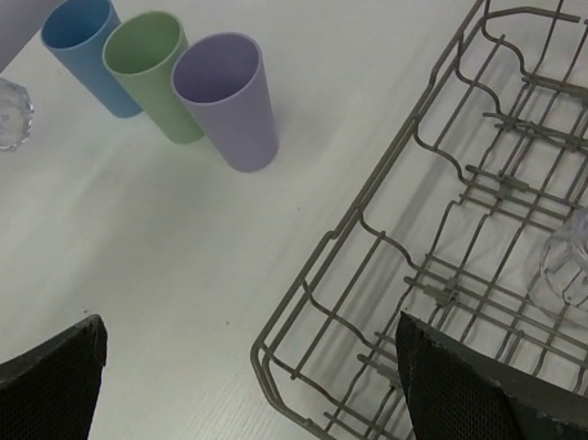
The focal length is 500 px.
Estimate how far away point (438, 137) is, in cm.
50.6
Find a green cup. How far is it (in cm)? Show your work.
Pixel: (141, 51)
Opposite edges: (138, 16), (158, 126)
Size in the image = sqrt((158 - 138)^2 + (126 - 16)^2) = 112 px
Physical size ≈ 11.2 cm
Distance = focal length * physical size / size in the image = 500 * 11.2 / 112 = 50.0 cm
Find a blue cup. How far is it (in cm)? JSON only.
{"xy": [78, 26], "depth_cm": 58.1}
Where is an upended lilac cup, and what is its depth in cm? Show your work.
Pixel: (218, 77)
Opposite edges: (210, 36), (236, 170)
Size in the image = sqrt((236 - 210)^2 + (170 - 36)^2) = 136 px
Physical size ≈ 13.6 cm
Distance = focal length * physical size / size in the image = 500 * 13.6 / 136 = 50.0 cm
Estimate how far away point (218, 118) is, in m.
0.455
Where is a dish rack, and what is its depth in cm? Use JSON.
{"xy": [537, 118], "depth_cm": 48.6}
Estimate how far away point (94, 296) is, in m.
0.537
